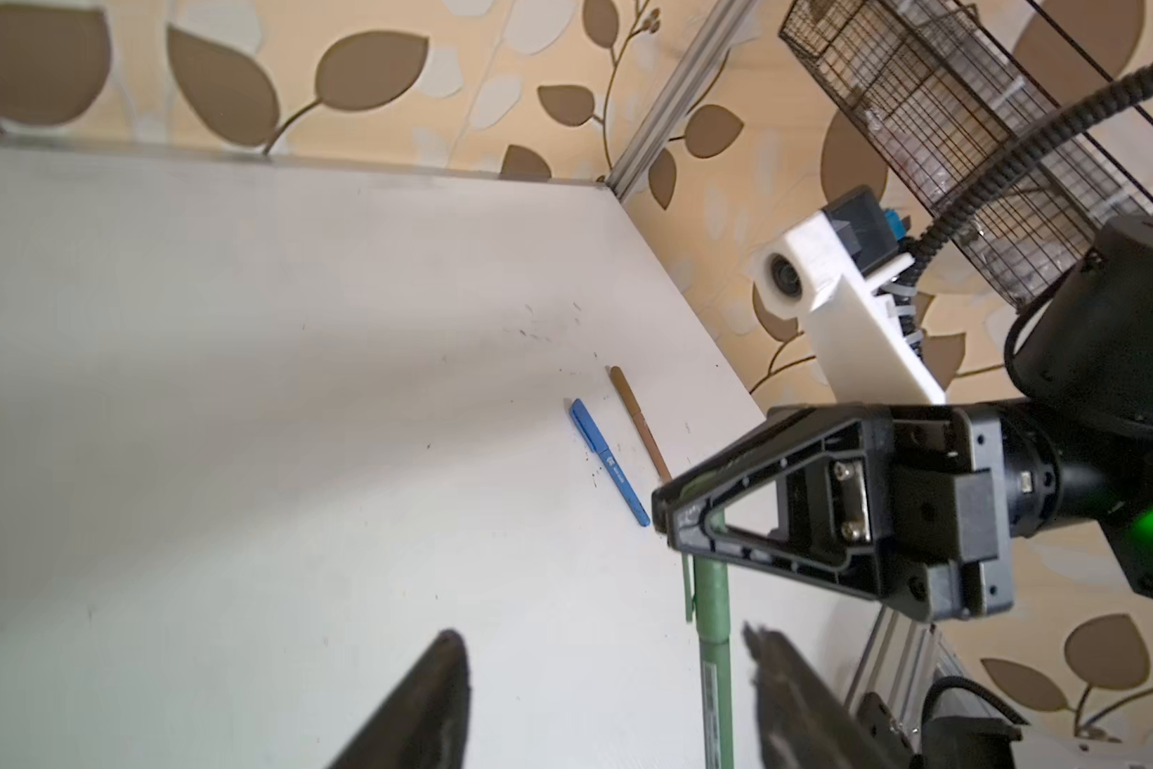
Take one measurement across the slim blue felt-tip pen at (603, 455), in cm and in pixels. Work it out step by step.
Actual size ≈ 13.6 cm
Opposite edges: (572, 402), (645, 526)
Apparent size = √((645 − 572)² + (526 − 402)²) = 144 px
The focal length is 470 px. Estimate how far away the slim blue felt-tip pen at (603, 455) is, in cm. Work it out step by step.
Distance = focal length × actual size / apparent size = 470 × 13.6 / 144 = 44.4 cm
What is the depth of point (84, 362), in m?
0.287
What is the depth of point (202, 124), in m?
0.409
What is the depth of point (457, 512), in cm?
36.8
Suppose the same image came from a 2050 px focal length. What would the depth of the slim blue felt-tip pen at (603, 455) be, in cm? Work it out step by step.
Distance = focal length × actual size / apparent size = 2050 × 13.6 / 144 = 193.6 cm
